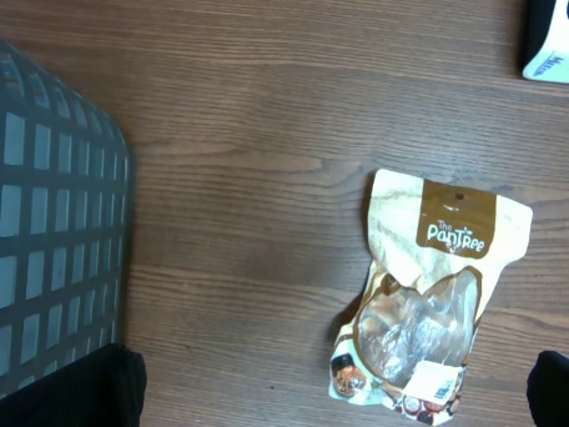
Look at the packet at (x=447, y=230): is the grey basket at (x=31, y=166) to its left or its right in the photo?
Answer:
left
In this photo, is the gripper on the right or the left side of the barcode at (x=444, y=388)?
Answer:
left
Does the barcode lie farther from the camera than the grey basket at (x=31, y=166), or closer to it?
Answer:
farther
